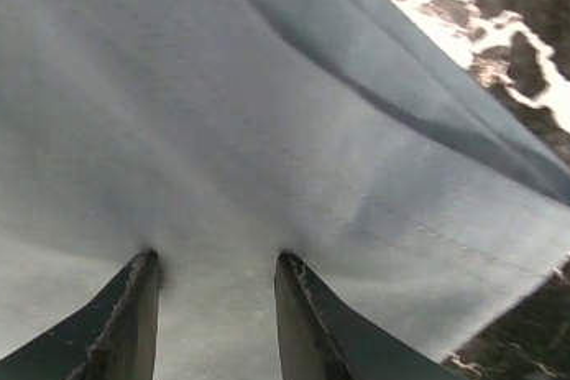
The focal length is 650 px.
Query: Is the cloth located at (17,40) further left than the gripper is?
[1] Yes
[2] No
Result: 1
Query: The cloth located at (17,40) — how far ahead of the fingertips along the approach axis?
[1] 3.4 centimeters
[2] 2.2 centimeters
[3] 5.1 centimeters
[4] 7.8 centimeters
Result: 2
